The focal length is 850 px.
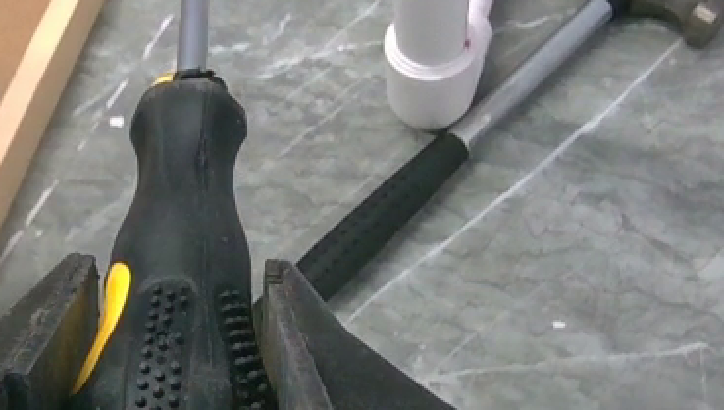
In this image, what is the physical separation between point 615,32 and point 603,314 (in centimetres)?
12.3

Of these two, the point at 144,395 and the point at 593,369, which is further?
the point at 593,369

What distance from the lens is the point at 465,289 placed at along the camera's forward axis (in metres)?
0.33

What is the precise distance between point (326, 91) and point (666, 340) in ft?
0.53

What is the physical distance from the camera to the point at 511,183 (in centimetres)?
34.4

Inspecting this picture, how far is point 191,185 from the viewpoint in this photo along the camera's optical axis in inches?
5.11

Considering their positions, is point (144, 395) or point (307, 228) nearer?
point (144, 395)

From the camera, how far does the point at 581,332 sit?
0.32m

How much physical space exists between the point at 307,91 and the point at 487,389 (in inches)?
5.69

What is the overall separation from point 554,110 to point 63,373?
0.28 m

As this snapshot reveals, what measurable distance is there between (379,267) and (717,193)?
0.12 meters

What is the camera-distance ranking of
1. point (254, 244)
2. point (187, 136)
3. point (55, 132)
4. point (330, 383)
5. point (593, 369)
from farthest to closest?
1. point (55, 132)
2. point (254, 244)
3. point (593, 369)
4. point (187, 136)
5. point (330, 383)

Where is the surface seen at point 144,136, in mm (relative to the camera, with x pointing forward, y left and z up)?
(139, 37, 12)

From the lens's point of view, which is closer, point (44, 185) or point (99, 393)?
point (99, 393)

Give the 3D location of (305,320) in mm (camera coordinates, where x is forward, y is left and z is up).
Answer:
(111, 8, -15)

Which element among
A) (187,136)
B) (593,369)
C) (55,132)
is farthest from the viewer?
(55,132)

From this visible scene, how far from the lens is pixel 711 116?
0.35m

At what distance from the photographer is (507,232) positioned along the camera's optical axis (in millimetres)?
336

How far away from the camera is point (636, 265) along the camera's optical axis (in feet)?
1.07

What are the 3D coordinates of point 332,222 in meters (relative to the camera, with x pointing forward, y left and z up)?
(0.343, 0.013, -0.007)

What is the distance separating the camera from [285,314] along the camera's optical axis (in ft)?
0.37

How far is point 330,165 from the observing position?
35.4cm

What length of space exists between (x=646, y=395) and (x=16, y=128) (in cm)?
26.7
